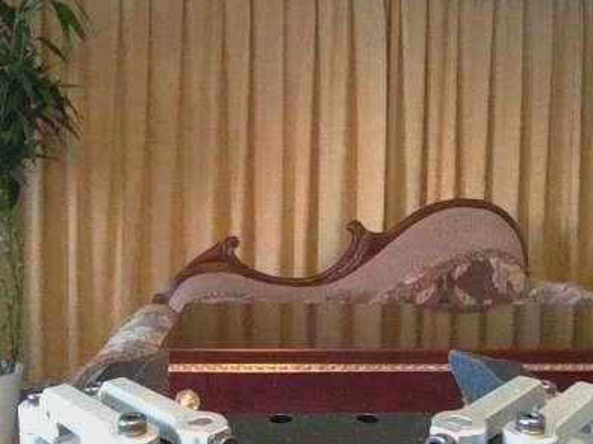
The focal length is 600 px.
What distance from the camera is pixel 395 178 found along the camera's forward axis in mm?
3296

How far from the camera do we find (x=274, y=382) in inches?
42.60

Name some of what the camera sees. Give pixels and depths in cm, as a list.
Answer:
- table (430, 361): 110.0 cm

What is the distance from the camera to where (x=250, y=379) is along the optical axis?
1.08 m

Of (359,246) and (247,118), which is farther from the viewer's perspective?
(247,118)

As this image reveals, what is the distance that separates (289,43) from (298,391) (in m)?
2.45

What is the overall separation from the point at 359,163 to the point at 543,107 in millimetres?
1099

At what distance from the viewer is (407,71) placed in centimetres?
326.8

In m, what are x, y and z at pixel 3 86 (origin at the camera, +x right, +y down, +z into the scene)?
(-1.165, -0.538, 2.328)

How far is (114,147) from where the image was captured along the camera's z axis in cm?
311.1

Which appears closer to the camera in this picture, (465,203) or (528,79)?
(465,203)

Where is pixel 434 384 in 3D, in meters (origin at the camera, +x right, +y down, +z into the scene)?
(0.255, 0.301, 1.106)

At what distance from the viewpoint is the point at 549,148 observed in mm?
3398

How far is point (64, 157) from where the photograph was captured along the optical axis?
3.09 m

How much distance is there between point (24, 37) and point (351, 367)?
216.1cm

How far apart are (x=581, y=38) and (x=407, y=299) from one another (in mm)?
1992

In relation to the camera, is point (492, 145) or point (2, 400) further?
point (492, 145)

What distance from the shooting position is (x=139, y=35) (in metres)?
3.10
